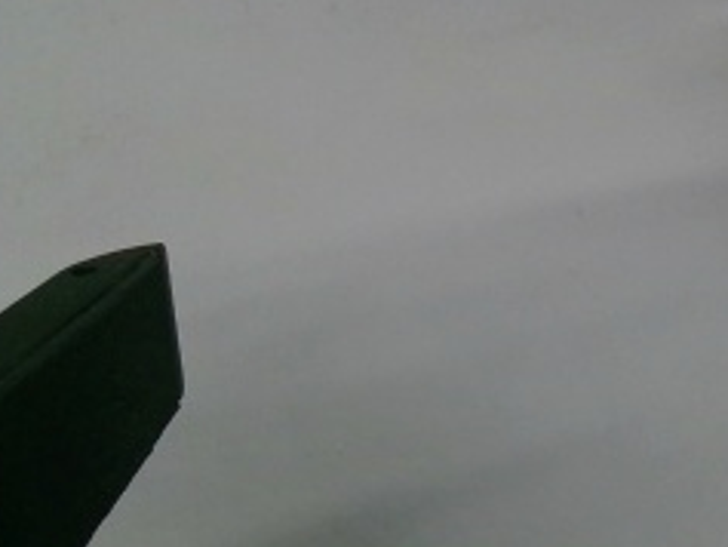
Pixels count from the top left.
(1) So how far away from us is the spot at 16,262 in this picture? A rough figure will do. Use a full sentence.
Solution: Relative to the camera, the spot at 16,262 sits at a depth of 17 centimetres.
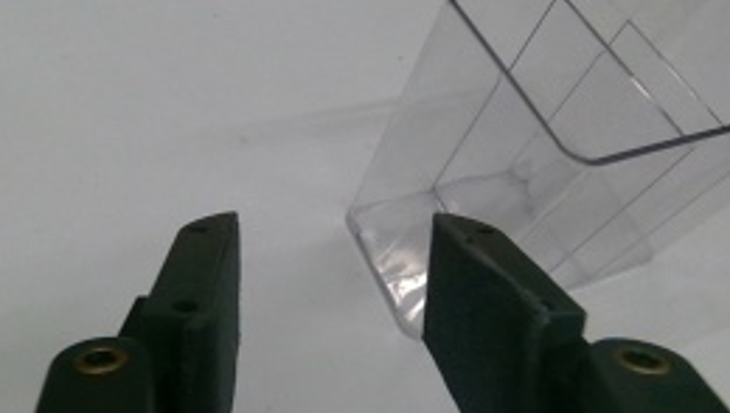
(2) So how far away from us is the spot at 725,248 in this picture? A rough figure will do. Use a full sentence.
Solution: Relative to the camera, the spot at 725,248 sits at a depth of 29 centimetres.
